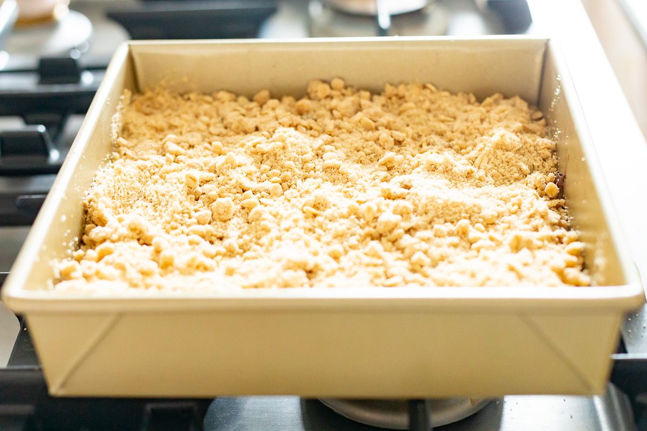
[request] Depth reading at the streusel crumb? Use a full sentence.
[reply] The streusel crumb is at a depth of 0.482 m.
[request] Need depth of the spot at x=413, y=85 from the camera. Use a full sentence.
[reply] The camera is separated from the spot at x=413, y=85 by 0.542 m.
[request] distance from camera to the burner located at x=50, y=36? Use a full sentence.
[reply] The burner located at x=50, y=36 appears at a camera distance of 0.644 m.
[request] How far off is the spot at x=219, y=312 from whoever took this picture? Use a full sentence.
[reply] In this image, the depth of the spot at x=219, y=312 is roughly 0.400 m.
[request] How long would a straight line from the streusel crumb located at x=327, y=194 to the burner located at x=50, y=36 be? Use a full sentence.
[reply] The real-world distance between the streusel crumb located at x=327, y=194 and the burner located at x=50, y=36 is approximately 0.263 m.
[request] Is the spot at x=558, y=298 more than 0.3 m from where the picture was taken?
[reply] Yes.
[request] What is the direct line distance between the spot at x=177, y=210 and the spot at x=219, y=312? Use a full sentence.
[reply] Measured in 3D, the distance from the spot at x=177, y=210 to the spot at x=219, y=312 is 0.094 m.
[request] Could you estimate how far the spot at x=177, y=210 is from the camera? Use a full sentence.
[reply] The range from the camera to the spot at x=177, y=210 is 0.480 m.
